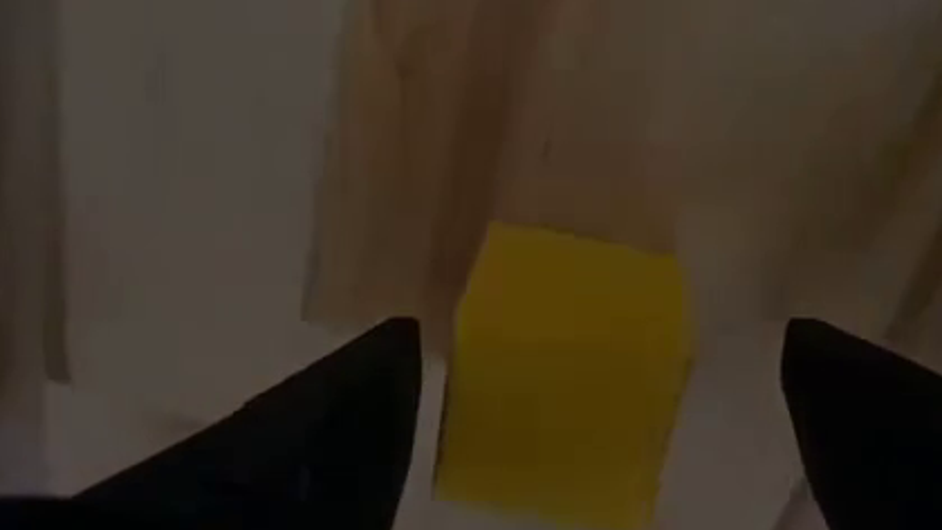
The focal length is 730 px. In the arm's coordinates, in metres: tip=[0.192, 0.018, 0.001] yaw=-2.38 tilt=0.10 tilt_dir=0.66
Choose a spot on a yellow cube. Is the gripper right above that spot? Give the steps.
Yellow cube: at (564, 373)
Spot straight below the gripper: (610, 356)
Offset right in the image ~ -0.006 m
Offset up in the image ~ 0.008 m (as if seen from straight overhead; perspective puts the point's pixel below the landing spot)
Image right, in the arm's axes = (cos(yaw), sin(yaw)) = (cos(-2.38), sin(-2.38)) = (-0.724, -0.690)
Image up, in the arm's axes = (-sin(yaw), cos(yaw)) = (0.690, -0.724)
Move = offset right * image right + offset up * image up = -0.006 * (-0.724, -0.690) + 0.008 * (0.690, -0.724) = (0.010, -0.002) m
New position = tip + move = (0.192, 0.018) + (0.010, -0.002) = (0.202, 0.016) m
Length of the move = sqrt(0.010**2 + (-0.002)**2) = 0.010 m
Lined up (within 0.02 m)? 0.010 < 0.02, so yes
